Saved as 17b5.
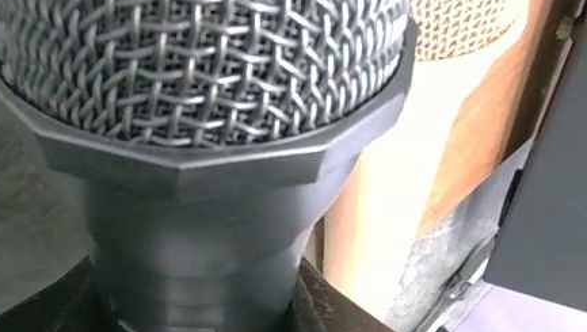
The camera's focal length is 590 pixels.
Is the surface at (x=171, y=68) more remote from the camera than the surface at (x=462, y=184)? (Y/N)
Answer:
N
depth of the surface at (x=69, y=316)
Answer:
I'd say 3.4 inches.
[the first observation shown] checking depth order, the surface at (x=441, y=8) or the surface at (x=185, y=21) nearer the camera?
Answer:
Pretty sure it's the surface at (x=185, y=21).
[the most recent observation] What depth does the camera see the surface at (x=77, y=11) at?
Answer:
I'd estimate 2.3 inches.
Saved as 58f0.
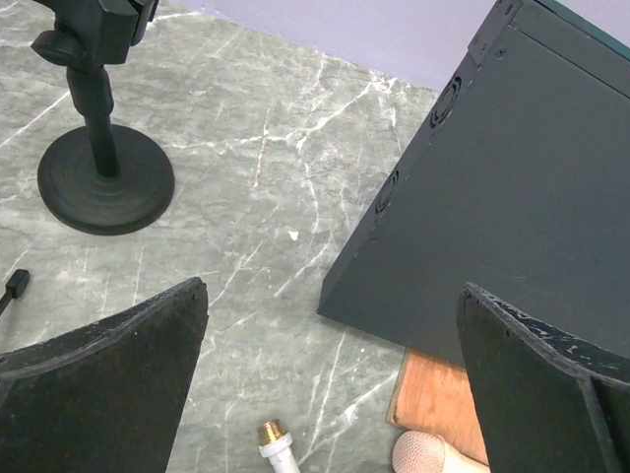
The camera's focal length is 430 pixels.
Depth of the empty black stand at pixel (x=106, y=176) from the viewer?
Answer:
About 15.4 inches from the camera.
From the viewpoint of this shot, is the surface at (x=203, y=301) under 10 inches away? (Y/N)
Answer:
Y
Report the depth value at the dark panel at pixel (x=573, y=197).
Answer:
Approximately 11.1 inches.
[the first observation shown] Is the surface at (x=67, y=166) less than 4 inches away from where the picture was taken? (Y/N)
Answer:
Y
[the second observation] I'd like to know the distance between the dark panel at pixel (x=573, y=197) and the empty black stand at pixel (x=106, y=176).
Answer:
~15.1 inches
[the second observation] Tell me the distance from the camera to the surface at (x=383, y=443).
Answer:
Around 15.4 inches.
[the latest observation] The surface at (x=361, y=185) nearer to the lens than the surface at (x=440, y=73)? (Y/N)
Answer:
Y
